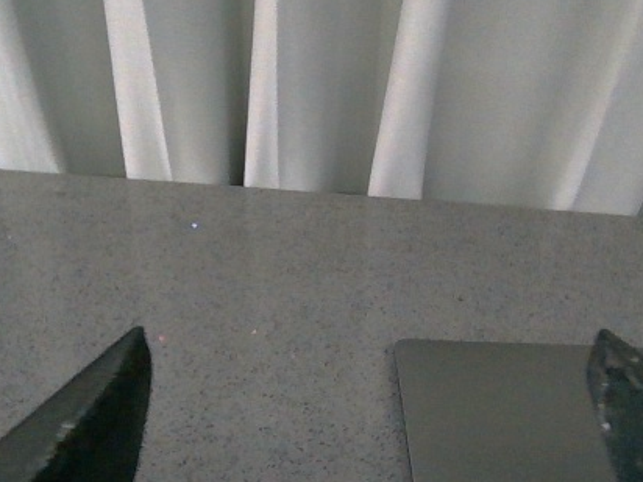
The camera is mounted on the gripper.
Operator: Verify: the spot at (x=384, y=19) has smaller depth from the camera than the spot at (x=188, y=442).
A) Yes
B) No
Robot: B
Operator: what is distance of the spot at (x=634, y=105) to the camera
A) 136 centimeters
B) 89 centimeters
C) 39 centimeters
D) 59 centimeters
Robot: D
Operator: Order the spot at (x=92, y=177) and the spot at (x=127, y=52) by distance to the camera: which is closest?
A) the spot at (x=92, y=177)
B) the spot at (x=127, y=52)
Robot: B
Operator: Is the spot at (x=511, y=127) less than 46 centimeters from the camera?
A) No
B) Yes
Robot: A
